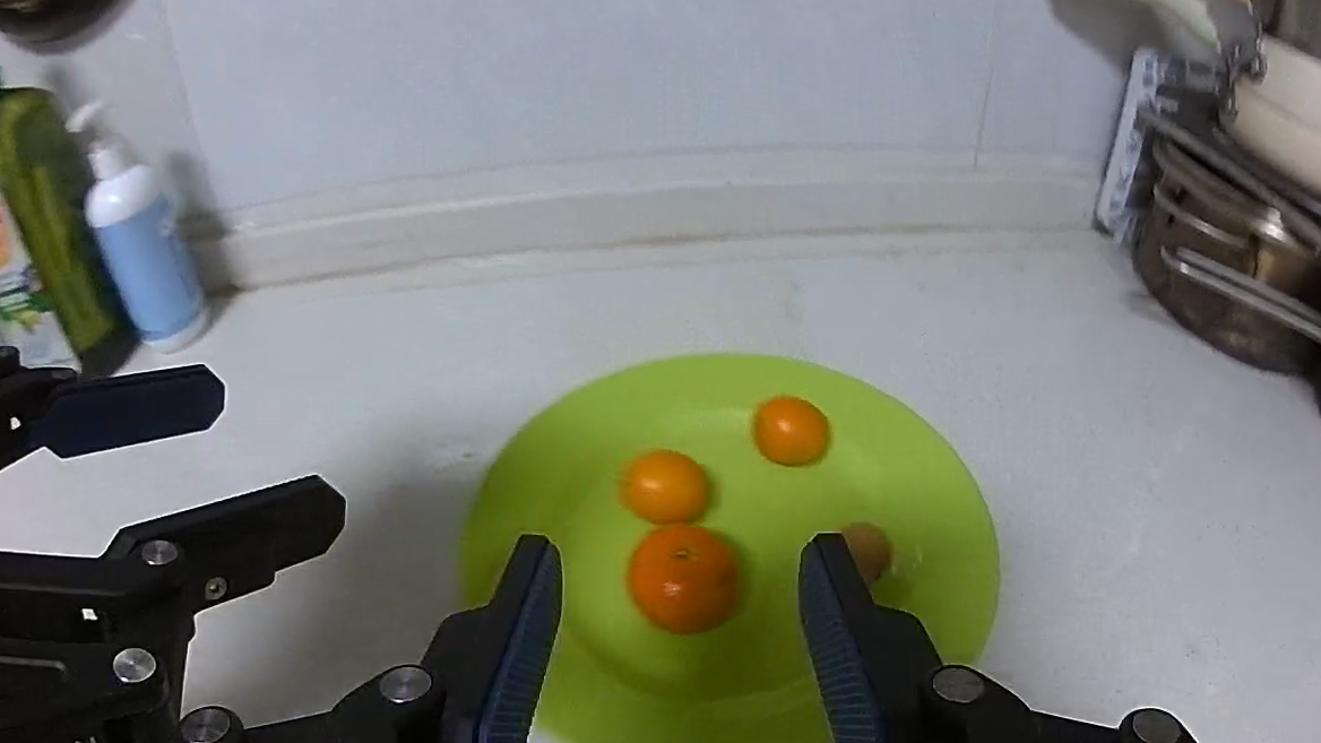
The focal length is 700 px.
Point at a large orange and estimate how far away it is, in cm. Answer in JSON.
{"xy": [679, 573], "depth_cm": 23.9}
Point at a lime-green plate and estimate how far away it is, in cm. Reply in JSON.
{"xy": [704, 711], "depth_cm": 22.3}
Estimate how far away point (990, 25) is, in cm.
42.4
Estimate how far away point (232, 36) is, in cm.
36.2
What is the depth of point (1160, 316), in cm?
42.4
